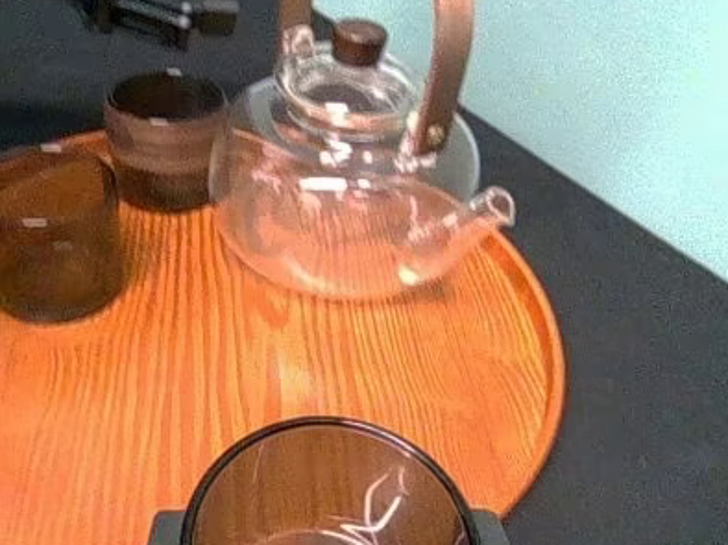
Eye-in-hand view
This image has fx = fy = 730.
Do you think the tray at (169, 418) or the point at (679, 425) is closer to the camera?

the tray at (169, 418)

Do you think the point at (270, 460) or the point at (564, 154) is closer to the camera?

the point at (270, 460)

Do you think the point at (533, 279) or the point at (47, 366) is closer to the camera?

the point at (47, 366)

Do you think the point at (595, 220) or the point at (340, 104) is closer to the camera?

the point at (340, 104)

